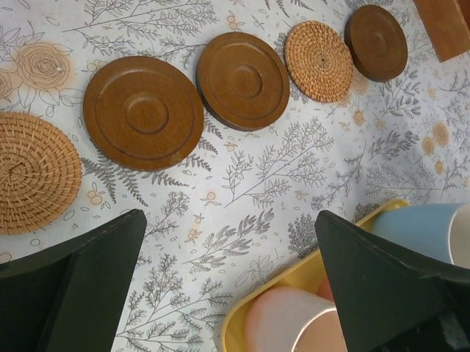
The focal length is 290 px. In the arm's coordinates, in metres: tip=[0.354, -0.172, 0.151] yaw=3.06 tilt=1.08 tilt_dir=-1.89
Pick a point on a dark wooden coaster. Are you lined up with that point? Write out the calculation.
Dark wooden coaster: at (144, 110)
Going straight down, the gripper lands at: (174, 219)
Offset right in the picture ≈ -0.034 m
Offset up in the picture ≈ 0.101 m
Picture right, in the arm's axes = (cos(yaw), sin(yaw)) = (cos(3.06), sin(3.06)) = (-0.997, 0.082)
Picture up, in the arm's axes = (-sin(yaw), cos(yaw)) = (-0.082, -0.997)
Move = offset right × picture right + offset up × picture up = -0.034 × (-0.997, 0.082) + 0.101 × (-0.082, -0.997) = (0.026, -0.103) m
New position = tip + move = (0.354, -0.172) + (0.026, -0.103) = (0.380, -0.275) m
Length of the move = √(0.026² + (-0.103)²) = 0.106 m
Lined up (within 0.02 m)? 0.106 ≥ 0.02, so no
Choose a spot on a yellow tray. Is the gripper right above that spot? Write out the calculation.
Yellow tray: at (307, 274)
Going straight down, the gripper lands at: (174, 219)
Offset right in the picture ≈ 0.150 m
Offset up in the picture ≈ -0.061 m
Picture right, in the arm's axes = (cos(yaw), sin(yaw)) = (cos(3.06), sin(3.06)) = (-0.997, 0.082)
Picture up, in the arm's axes = (-sin(yaw), cos(yaw)) = (-0.082, -0.997)
Move = offset right × picture right + offset up × picture up = 0.150 × (-0.997, 0.082) + (-0.061) × (-0.082, -0.997) = (-0.145, 0.073) m
New position = tip + move = (0.354, -0.172) + (-0.145, 0.073) = (0.209, -0.099) m
Length of the move = √((-0.145)² + 0.073²) = 0.162 m
Lined up (within 0.02 m)? 0.162 ≥ 0.02, so no
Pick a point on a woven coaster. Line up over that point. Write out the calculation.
Woven coaster: at (40, 160)
Going straight down, the gripper lands at: (174, 219)
Offset right in the picture ≈ -0.113 m
Offset up in the picture ≈ 0.046 m
Picture right, in the arm's axes = (cos(yaw), sin(yaw)) = (cos(3.06), sin(3.06)) = (-0.997, 0.082)
Picture up, in the arm's axes = (-sin(yaw), cos(yaw)) = (-0.082, -0.997)
Move = offset right × picture right + offset up × picture up = -0.113 × (-0.997, 0.082) + 0.046 × (-0.082, -0.997) = (0.109, -0.055) m
New position = tip + move = (0.354, -0.172) + (0.109, -0.055) = (0.463, -0.227) m
Length of the move = √(0.109² + (-0.055)²) = 0.122 m
Lined up before moving (within 0.02 m)? 0.122 ≥ 0.02, so no
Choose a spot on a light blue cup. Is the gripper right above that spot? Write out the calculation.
Light blue cup: at (433, 230)
Going straight down, the gripper lands at: (174, 219)
Offset right in the picture ≈ 0.239 m
Offset up in the picture ≈ -0.012 m
Picture right, in the arm's axes = (cos(yaw), sin(yaw)) = (cos(3.06), sin(3.06)) = (-0.997, 0.082)
Picture up, in the arm's axes = (-sin(yaw), cos(yaw)) = (-0.082, -0.997)
Move = offset right × picture right + offset up × picture up = 0.239 × (-0.997, 0.082) + (-0.012) × (-0.082, -0.997) = (-0.237, 0.032) m
New position = tip + move = (0.354, -0.172) + (-0.237, 0.032) = (0.117, -0.140) m
Length of the move = √((-0.237)² + 0.032²) = 0.239 m
Lined up (within 0.02 m)? 0.239 ≥ 0.02, so no
